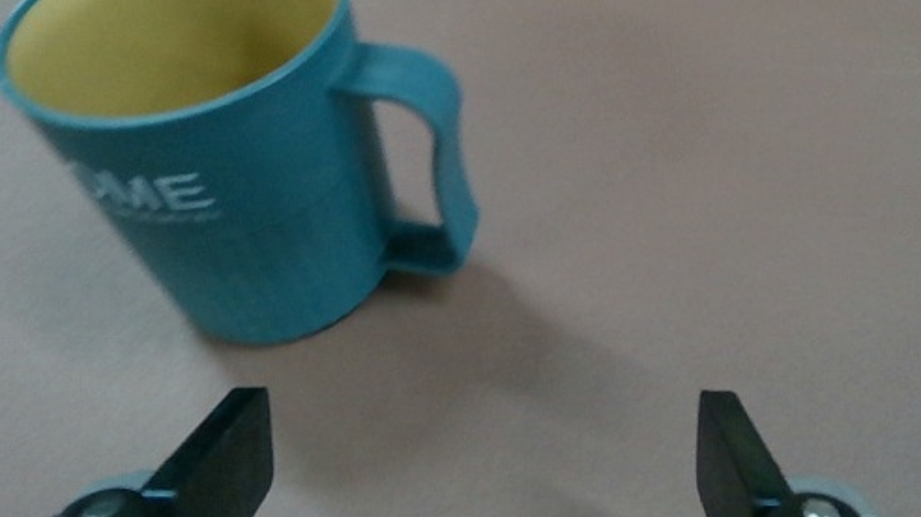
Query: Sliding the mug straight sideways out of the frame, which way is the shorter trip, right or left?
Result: left
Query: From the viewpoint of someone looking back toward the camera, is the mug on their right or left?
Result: right
